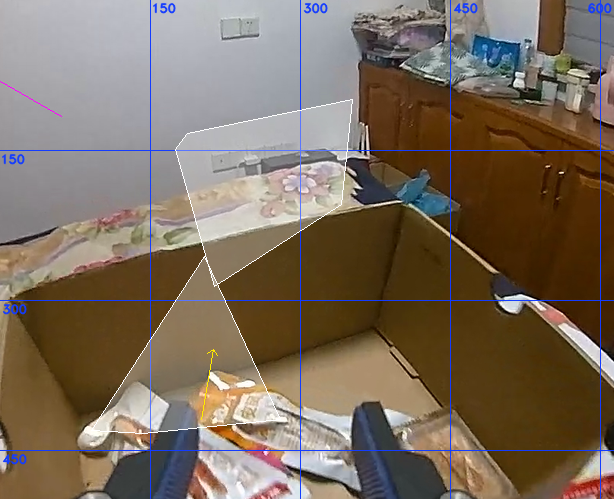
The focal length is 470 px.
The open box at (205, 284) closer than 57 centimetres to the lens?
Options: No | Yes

Yes

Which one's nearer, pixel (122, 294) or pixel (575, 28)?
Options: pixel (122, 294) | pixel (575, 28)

pixel (122, 294)

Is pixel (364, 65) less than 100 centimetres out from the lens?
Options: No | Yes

No

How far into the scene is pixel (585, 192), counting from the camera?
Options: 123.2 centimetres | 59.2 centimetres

123.2 centimetres

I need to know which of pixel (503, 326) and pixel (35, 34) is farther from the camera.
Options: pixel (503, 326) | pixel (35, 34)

pixel (35, 34)

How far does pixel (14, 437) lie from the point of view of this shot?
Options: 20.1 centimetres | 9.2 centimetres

20.1 centimetres

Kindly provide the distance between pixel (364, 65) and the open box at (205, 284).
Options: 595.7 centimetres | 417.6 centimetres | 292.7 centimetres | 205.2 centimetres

205.2 centimetres

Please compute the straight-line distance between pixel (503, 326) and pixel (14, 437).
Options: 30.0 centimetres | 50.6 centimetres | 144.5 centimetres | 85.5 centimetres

30.0 centimetres

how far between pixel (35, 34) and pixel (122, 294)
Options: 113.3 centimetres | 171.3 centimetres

171.3 centimetres

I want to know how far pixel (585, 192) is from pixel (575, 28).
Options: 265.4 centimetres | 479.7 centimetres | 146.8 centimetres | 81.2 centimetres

81.2 centimetres

